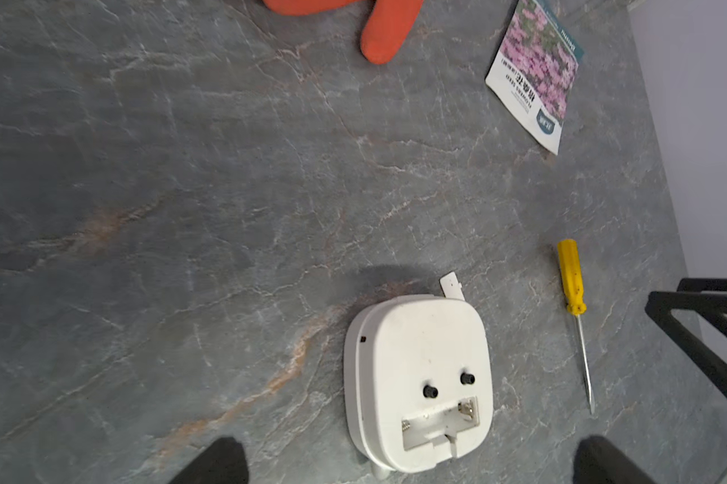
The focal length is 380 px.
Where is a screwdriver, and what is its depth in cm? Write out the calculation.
Pixel: (566, 247)
Edges: (566, 240), (592, 415)
Size in the image = √((592 - 566)² + (415 - 240)²) = 177 px
Physical size ≈ 16.2 cm
Distance = focal length · physical size / size in the image = 380 · 16.2 / 177 = 34.8 cm
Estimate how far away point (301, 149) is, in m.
0.244
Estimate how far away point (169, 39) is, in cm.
21.1
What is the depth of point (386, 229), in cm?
27.1
